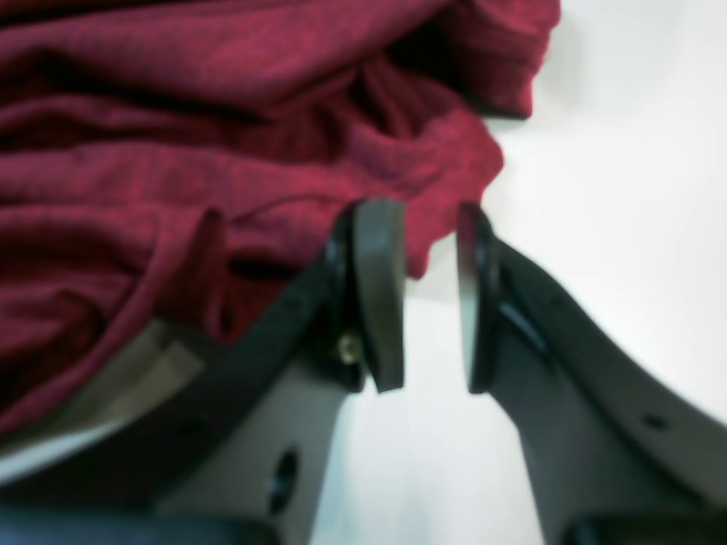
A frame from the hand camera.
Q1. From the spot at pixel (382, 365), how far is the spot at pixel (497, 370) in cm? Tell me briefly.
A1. That's roughly 2.3 cm.

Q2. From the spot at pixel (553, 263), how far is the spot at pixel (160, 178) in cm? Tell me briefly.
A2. That's roughly 14.2 cm.

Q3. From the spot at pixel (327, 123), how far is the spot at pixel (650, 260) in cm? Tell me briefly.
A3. That's roughly 13.5 cm.

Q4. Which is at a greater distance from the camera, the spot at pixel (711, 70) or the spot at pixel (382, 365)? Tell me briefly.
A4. Farther: the spot at pixel (711, 70)

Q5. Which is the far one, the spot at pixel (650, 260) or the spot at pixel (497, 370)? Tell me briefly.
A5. The spot at pixel (650, 260) is further.

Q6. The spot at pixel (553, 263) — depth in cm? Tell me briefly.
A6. It's roughly 16.1 cm from the lens.

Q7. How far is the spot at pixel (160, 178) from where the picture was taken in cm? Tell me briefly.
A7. The camera is 16.5 cm from the spot at pixel (160, 178).

